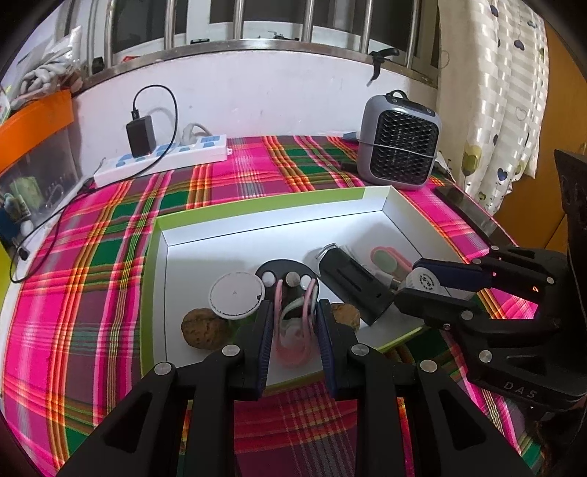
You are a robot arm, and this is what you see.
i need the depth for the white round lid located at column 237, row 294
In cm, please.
12.5
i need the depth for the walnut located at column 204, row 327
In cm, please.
11.7
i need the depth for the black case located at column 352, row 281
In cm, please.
15.4
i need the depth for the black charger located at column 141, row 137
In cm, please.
27.6
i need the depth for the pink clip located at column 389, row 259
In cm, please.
17.0
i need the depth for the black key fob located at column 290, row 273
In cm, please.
14.5
